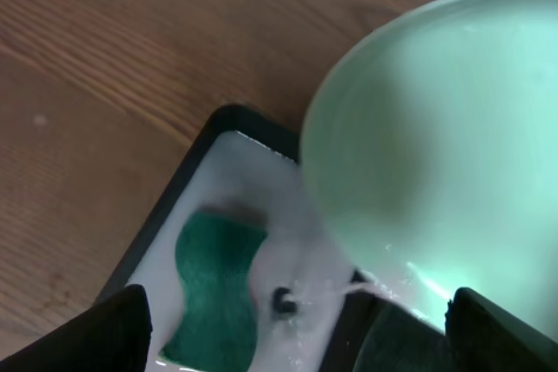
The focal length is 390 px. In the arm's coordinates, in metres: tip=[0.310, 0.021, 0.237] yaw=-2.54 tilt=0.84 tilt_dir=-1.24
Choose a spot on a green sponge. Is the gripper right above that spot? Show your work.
Green sponge: at (210, 346)
Going straight down, the gripper lands at: (215, 308)
Gap right in the image ≈ -0.001 m
Gap up in the image ≈ -0.027 m
Image right, in the arm's axes = (cos(yaw), sin(yaw)) = (cos(-2.54), sin(-2.54)) = (-0.824, -0.566)
Image up, in the arm's axes = (-sin(yaw), cos(yaw)) = (0.566, -0.824)
Move = gap right × image right + gap up × image up = -0.001 × (-0.824, -0.566) + (-0.027) × (0.566, -0.824) = (-0.014, 0.023) m
Goal = tip + move = (0.310, 0.021) + (-0.014, 0.023) = (0.296, 0.044) m
Length of the move = √((-0.014)² + 0.023²) = 0.027 m
Lined up (within 0.02 m)? 0.027 ≥ 0.02, so no
